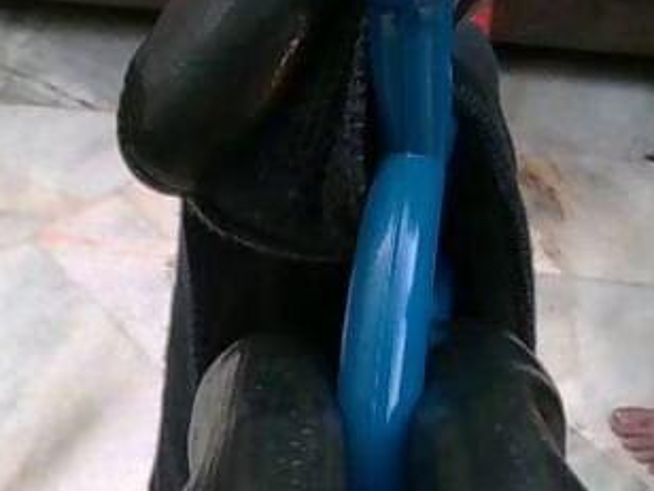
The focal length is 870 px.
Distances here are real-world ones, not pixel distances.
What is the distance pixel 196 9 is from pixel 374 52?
0.020 m

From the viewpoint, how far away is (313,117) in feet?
0.286

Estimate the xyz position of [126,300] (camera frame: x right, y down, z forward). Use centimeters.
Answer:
(-25.4, 7.1, 107.5)

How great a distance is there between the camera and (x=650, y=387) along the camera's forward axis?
104.5cm

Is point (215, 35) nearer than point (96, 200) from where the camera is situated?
Yes

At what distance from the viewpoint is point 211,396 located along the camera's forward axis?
0.278 feet

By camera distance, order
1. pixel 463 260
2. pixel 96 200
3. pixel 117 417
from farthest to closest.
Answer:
1. pixel 96 200
2. pixel 117 417
3. pixel 463 260

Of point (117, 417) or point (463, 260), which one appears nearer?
point (463, 260)

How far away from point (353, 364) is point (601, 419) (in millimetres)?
992

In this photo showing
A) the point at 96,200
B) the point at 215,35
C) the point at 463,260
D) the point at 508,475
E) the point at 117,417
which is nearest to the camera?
the point at 508,475

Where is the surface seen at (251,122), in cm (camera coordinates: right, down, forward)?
(-0.8, -1.2, 8.8)

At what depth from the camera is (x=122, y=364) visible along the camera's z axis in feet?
3.299

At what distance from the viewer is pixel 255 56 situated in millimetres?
84

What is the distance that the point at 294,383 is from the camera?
0.078 m

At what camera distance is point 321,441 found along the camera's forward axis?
0.070 meters

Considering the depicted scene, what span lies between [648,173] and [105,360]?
33.76 inches

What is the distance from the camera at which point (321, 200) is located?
91 millimetres

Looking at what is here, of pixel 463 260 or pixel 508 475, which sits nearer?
pixel 508 475

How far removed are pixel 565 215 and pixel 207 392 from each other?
3.998 feet

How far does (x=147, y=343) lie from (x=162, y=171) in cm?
96.7

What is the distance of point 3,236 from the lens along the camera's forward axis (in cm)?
113.8

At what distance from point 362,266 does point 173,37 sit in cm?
3.1

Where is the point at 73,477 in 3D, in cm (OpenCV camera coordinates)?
(-27.4, 24.9, 89.8)
